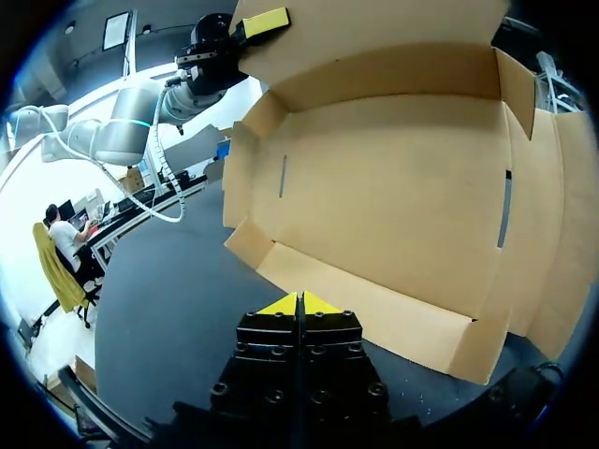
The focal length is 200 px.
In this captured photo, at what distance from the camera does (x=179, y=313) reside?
146mm

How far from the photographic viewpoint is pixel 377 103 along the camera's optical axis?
0.12 m

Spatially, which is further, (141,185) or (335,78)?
(141,185)

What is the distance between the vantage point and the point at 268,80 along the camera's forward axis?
153 millimetres

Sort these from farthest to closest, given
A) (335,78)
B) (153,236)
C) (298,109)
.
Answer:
(153,236) → (298,109) → (335,78)

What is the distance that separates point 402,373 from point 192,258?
0.26m

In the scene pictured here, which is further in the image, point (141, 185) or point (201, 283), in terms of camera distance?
point (141, 185)

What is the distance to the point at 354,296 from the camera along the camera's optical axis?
0.433ft

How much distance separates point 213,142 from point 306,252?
10.433 feet

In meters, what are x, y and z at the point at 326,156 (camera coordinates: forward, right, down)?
(0.159, 0.021, -0.057)

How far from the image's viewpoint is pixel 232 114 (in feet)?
9.83

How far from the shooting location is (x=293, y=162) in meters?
0.19

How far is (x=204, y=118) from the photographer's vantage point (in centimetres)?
267.4

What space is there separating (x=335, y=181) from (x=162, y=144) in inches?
128.17

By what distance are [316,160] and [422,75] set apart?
0.11 m

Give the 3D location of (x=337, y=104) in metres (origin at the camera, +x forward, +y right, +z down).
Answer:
(0.147, 0.031, -0.105)

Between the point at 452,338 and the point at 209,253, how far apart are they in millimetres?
267

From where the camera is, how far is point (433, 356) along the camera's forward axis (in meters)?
0.07

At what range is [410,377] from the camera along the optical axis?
72 mm

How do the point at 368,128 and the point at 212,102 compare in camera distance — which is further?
the point at 212,102

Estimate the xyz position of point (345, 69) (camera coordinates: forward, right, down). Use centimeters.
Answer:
(10.4, 3.1, -10.9)

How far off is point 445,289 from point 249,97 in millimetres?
4037

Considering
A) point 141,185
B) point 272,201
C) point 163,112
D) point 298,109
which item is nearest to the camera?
point 298,109
